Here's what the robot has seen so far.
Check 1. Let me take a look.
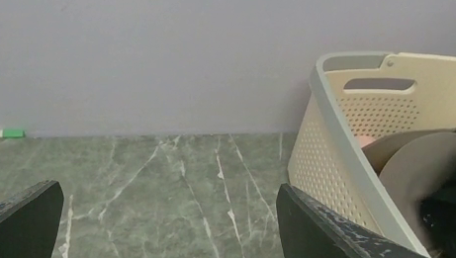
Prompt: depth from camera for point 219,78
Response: 25.9 in

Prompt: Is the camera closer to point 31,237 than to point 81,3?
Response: yes

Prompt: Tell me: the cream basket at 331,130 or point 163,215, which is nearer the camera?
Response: the cream basket at 331,130

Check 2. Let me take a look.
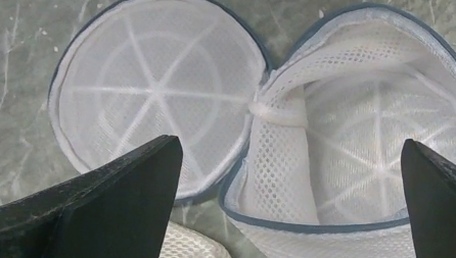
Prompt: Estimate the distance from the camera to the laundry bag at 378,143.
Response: 13.0 in

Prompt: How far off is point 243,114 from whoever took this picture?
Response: 13.3 in

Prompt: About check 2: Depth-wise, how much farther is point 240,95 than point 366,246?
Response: 4.6 in

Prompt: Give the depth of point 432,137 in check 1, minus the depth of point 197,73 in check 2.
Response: 5.9 in

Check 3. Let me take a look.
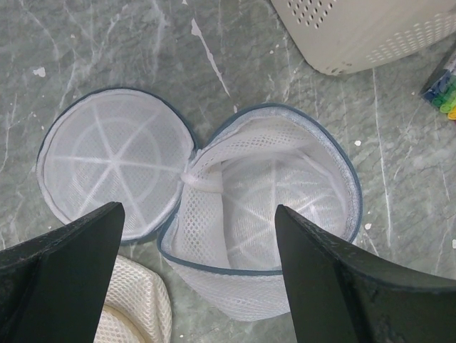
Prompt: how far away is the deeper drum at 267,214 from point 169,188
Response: 4.2 in

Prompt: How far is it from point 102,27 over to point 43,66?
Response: 3.0 in

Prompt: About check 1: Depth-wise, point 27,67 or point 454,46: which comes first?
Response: point 27,67

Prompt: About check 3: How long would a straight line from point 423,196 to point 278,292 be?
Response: 9.5 in

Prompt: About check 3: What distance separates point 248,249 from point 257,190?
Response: 2.5 in

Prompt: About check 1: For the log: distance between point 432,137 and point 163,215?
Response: 13.5 in

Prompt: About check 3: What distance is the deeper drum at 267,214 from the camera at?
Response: 13.0 in

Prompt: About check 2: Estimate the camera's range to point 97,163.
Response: 13.7 in

